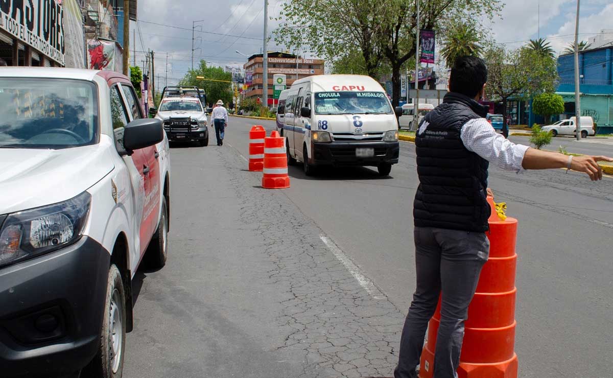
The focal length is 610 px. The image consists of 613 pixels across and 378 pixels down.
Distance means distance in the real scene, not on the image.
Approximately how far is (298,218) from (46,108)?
17.9 feet

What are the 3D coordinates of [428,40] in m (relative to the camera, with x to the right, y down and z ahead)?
(7.14, -8.73, 35.97)

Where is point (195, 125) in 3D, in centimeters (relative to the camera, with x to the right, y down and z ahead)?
(-425, -244, 2356)

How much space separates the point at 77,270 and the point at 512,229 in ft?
7.63

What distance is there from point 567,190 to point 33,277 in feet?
39.9

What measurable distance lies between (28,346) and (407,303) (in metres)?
3.37

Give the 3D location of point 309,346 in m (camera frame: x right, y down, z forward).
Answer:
(0.02, 1.12, 4.38)

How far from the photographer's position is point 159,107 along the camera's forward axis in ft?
82.3

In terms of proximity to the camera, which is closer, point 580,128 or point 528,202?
point 528,202

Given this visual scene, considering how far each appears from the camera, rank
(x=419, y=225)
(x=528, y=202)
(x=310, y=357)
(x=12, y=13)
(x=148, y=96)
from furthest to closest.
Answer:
1. (x=148, y=96)
2. (x=12, y=13)
3. (x=528, y=202)
4. (x=310, y=357)
5. (x=419, y=225)

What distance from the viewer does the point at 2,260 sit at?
2676mm

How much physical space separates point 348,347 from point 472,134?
1.94m

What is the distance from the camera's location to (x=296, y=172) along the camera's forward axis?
15.7m

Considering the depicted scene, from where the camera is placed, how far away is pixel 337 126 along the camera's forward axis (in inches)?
535

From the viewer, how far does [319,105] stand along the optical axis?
46.5 ft

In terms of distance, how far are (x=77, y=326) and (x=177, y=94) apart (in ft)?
121

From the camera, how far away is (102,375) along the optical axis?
317cm

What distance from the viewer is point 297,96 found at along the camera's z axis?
16.2 m

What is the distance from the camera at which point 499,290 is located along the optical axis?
352cm

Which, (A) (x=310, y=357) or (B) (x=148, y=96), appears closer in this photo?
(A) (x=310, y=357)

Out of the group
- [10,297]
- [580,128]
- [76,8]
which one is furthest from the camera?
[580,128]

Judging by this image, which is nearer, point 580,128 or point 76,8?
point 76,8

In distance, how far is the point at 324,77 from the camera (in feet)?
49.2
